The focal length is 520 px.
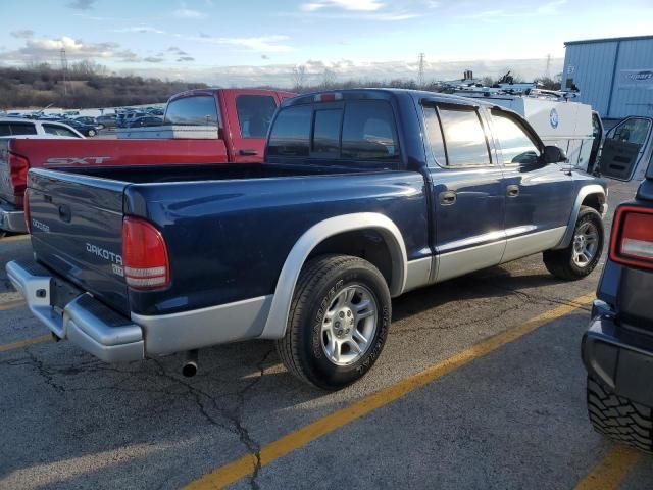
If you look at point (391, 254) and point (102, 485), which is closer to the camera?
point (102, 485)

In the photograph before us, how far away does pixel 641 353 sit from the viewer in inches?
79.8

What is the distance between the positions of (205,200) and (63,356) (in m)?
2.09

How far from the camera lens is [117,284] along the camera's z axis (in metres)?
2.64

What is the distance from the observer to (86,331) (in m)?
2.59

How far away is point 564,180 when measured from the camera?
199 inches

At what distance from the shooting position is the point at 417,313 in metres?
4.68

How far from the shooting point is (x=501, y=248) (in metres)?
4.40

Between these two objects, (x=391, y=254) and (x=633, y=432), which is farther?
(x=391, y=254)

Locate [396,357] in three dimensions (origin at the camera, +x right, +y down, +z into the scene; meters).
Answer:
(0.51, 0.82, 3.82)

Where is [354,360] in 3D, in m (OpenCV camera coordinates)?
(0.18, 0.75, 3.37)

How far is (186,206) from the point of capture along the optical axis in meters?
2.49

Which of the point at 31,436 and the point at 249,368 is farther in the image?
the point at 249,368

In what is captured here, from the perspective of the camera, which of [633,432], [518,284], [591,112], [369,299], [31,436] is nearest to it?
[633,432]

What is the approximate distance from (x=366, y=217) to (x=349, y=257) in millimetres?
273

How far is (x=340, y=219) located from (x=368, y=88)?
144cm

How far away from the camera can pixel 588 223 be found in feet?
18.0

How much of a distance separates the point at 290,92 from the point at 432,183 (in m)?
5.13

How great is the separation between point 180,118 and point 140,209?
6035 millimetres

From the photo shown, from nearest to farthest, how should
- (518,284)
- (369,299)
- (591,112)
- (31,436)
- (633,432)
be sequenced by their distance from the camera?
(633,432) → (31,436) → (369,299) → (518,284) → (591,112)

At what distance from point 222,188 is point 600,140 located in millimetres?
12971

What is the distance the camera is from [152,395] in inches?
130

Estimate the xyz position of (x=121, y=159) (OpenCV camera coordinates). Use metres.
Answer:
(-2.36, -0.98, 6.03)
